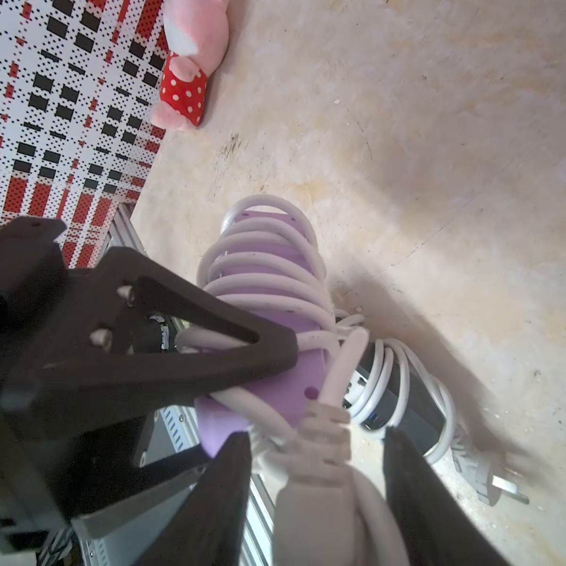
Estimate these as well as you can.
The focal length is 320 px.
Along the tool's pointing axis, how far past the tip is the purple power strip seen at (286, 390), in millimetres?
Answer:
30
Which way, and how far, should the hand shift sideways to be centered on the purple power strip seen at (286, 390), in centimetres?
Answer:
left 1.1
